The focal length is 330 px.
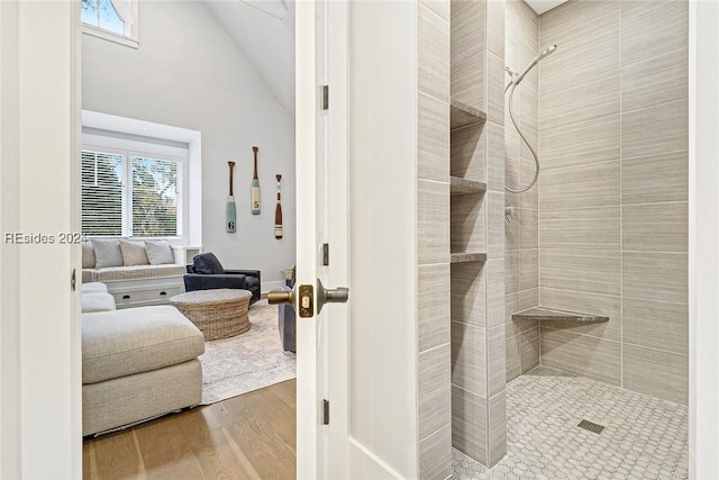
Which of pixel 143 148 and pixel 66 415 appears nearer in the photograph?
pixel 66 415

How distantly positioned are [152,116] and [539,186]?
193 inches

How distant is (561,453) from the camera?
4.97ft

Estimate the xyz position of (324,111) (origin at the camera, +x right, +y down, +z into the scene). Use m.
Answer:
(-0.11, -0.40, 1.04)

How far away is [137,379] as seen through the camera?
173 cm

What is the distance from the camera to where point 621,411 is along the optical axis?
6.08 ft

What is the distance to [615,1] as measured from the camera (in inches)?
83.7

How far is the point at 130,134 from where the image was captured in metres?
5.00

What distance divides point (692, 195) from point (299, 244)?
2.31 ft

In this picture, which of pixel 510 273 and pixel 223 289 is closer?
pixel 510 273

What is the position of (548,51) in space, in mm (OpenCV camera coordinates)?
(1030, -1027, 1813)

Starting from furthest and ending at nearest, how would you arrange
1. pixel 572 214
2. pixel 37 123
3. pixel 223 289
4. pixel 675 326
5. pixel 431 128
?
pixel 223 289
pixel 572 214
pixel 675 326
pixel 431 128
pixel 37 123

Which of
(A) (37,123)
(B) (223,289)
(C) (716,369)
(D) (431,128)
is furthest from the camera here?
(B) (223,289)

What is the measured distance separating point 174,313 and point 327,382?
1.36 m

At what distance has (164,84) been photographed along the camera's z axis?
185 inches

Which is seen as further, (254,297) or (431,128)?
(254,297)

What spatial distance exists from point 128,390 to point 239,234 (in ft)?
13.0

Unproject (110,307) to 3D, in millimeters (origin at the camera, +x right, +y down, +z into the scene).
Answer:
(-1876, 508, 2514)

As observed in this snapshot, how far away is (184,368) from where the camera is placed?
6.21ft

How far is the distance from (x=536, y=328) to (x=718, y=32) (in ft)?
7.76

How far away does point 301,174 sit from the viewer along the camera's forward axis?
2.51ft

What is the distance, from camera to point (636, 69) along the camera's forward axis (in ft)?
6.73

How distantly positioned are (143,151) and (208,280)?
275 centimetres
